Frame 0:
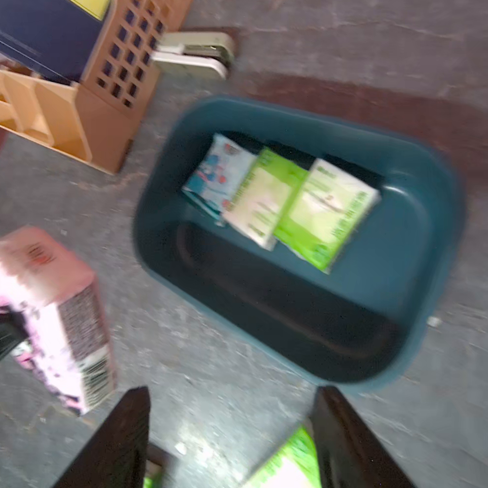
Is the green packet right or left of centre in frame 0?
right
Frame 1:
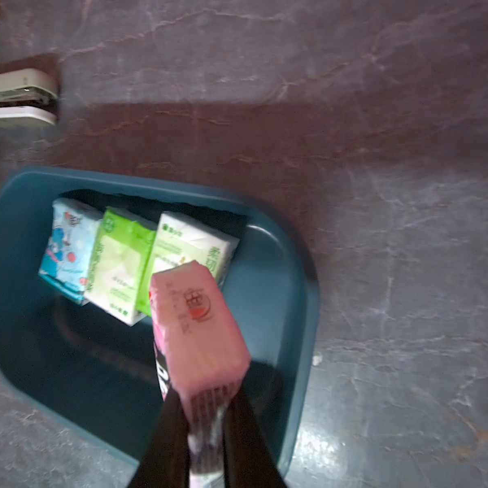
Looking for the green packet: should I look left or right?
left
